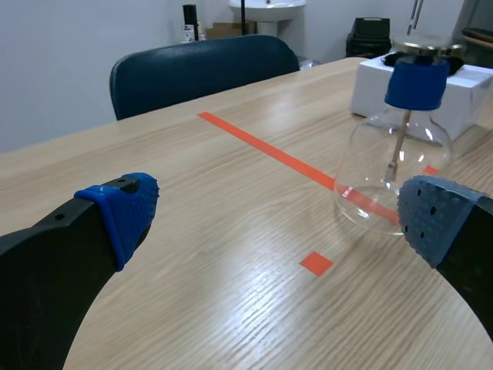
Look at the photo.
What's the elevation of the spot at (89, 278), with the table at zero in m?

0.127

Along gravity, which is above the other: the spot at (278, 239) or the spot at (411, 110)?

spot at (411, 110)

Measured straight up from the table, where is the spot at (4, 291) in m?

0.145

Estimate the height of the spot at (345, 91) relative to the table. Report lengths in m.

0.000

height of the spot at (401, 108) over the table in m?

0.109

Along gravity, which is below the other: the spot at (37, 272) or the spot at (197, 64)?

spot at (197, 64)

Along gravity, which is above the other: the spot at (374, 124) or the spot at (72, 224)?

spot at (72, 224)

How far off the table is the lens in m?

0.194

